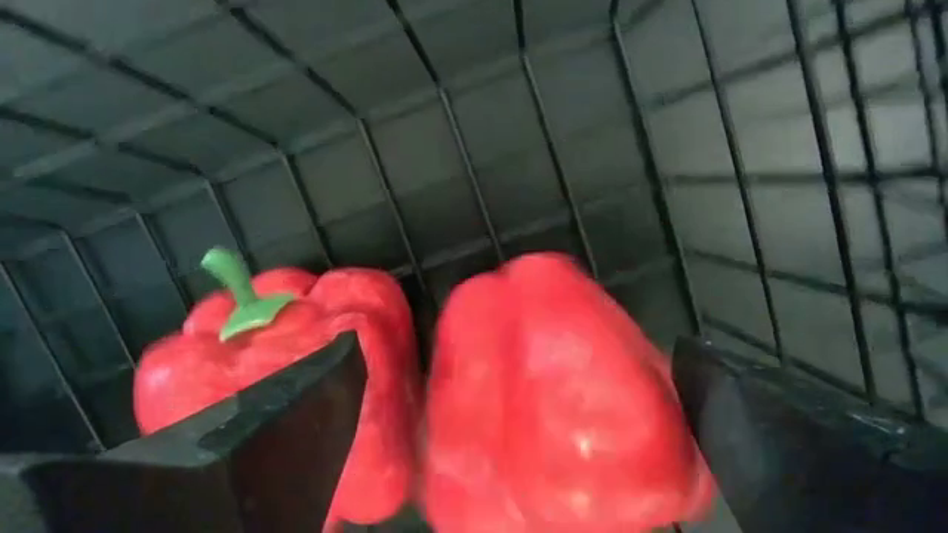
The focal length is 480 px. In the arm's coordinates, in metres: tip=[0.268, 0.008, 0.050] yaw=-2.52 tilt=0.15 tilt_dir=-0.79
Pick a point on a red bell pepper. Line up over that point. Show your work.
Red bell pepper: pixel (560, 453)
Where the gripper would land: (522, 354)
Gap right in the picture ≈ 0.006 m
Gap up in the picture ≈ -0.013 m
Picture right, in the arm's axes = (cos(yaw), sin(yaw)) = (cos(-2.52), sin(-2.52)) = (-0.813, -0.582)
Picture up, in the arm's axes = (-sin(yaw), cos(yaw)) = (0.582, -0.813)
Move = gap right × picture right + gap up × picture up = 0.006 × (-0.813, -0.582) + (-0.013) × (0.582, -0.813) = (-0.012, 0.007) m
Goal = tip + move = (0.268, 0.008) + (-0.012, 0.007) = (0.256, 0.015) m
Length of the move = √((-0.012)² + 0.007²) = 0.014 m
Lined up before moving (within 0.02 m)? 0.014 < 0.02, so yes
